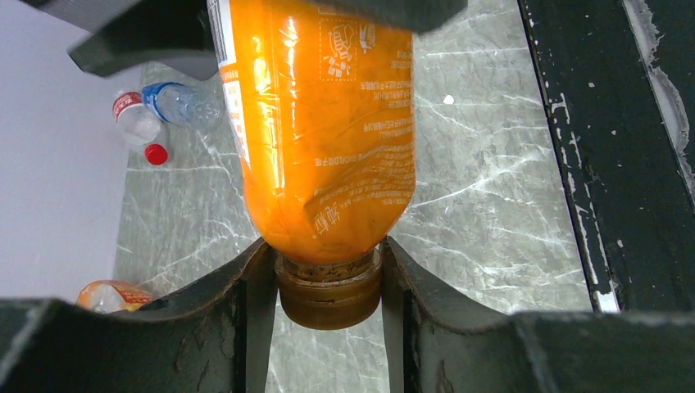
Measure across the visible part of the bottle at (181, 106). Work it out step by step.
True size ~ 6.2 cm
Opposite edges: (177, 125), (186, 86)
Apparent size = sqrt((186 - 177)**2 + (125 - 86)**2) = 40 px
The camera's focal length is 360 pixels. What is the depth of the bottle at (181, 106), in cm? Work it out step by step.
Distance = focal length * true size / apparent size = 360 * 6.2 / 40 = 55.8 cm
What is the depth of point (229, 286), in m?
0.088
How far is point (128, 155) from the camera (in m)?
0.699
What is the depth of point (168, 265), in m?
0.534
